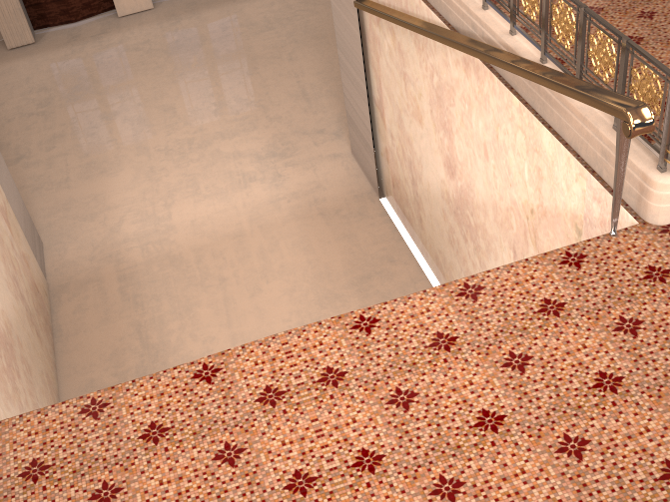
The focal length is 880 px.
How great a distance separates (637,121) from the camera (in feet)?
13.5

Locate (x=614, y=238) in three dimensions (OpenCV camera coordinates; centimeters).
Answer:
(146, -6, 467)

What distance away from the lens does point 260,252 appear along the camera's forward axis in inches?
387

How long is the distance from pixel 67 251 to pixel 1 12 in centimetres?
610

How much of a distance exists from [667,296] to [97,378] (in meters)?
5.98

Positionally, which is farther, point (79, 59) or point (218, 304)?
point (79, 59)

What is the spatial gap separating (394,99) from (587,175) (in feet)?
12.6

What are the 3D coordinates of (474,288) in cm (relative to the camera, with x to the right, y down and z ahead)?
(71, 20, 450)

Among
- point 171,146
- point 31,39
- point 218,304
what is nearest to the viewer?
point 218,304

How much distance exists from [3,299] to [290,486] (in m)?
4.73

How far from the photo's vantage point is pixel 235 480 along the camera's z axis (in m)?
3.75

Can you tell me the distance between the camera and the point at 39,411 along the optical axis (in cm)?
423

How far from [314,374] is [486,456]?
0.94 m

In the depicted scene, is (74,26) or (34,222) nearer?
(34,222)

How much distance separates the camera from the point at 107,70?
1388 centimetres

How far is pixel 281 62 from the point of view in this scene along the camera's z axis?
1329cm

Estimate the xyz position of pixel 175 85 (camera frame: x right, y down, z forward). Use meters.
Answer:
(-2.34, -2.41, 13.19)

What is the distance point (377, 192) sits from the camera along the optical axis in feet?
33.8

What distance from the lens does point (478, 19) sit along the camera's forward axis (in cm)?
629

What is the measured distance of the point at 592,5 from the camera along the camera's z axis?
672 centimetres

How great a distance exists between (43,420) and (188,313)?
16.5 feet

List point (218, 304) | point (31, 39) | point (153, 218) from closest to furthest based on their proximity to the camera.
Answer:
point (218, 304), point (153, 218), point (31, 39)

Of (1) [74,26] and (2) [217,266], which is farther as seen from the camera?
(1) [74,26]
